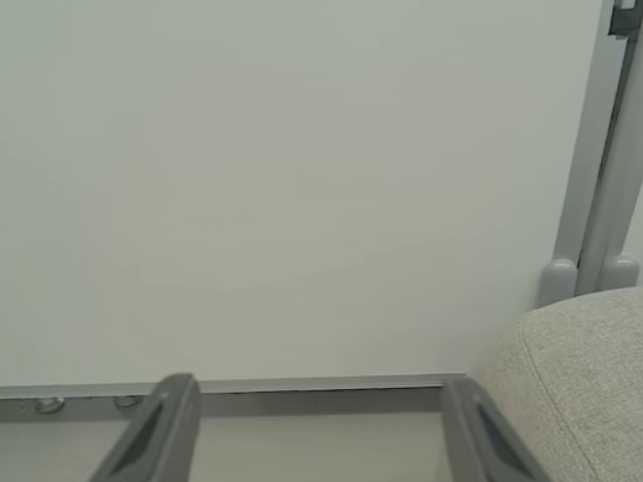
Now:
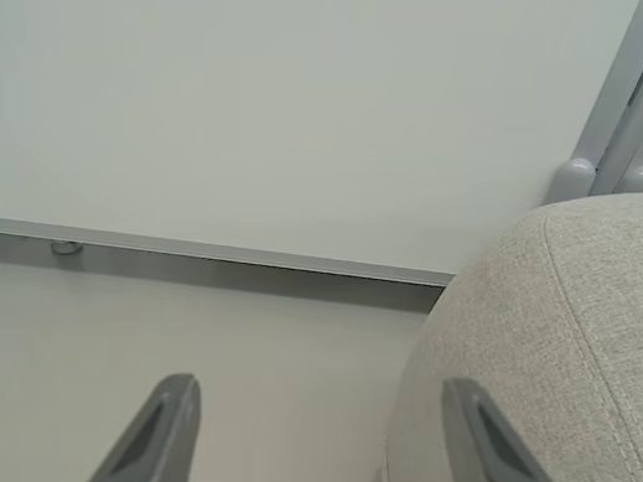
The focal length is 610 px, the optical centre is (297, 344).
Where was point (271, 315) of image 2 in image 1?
[316, 434]
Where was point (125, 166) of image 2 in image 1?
[174, 325]
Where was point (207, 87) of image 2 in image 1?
[235, 253]
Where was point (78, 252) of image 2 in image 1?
[138, 402]
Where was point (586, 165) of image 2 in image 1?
[567, 263]
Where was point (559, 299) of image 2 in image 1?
[541, 391]
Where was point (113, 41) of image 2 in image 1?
[155, 230]
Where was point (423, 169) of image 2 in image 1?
[427, 288]
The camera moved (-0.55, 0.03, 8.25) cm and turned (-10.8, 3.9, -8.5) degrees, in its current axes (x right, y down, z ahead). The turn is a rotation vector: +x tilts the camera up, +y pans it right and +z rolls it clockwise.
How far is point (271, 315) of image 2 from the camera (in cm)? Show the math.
Match in image 1: (316, 434)
Lens distortion: small
Corrected for the turn = (316, 434) rotated by (10.8, -3.9, 8.5) degrees = (270, 317)
Parallax in y = 317 - 315 = 2 px, too small to triangulate
Estimated depth ≈ 74.4 cm
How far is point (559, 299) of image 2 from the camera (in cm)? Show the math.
Match in image 1: (541, 391)
Lens distortion: small
Corrected for the turn = (541, 391) rotated by (10.8, -3.9, 8.5) degrees = (493, 308)
Parallax in x = 493 - 559 = -66 px
Pixels from centre = 493 - 297 = 196 px
Depth = (focal length · move right - pixels from centre · move ahead) / parallax = (610 · (-0.55) - 196 · 8.25) / (-66) = (-335.5 - 1617) / (-66) = -1952.5 / (-66) = 29.6 cm
